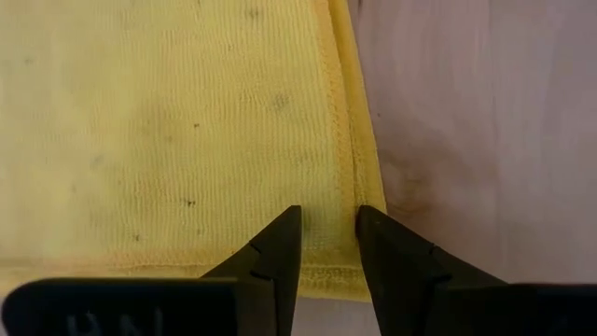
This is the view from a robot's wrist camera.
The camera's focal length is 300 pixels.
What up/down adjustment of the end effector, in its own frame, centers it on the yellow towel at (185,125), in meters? up 0.032
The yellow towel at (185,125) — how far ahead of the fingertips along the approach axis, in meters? 0.021
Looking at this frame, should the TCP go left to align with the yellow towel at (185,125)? Yes
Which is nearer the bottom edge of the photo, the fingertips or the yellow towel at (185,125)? The fingertips
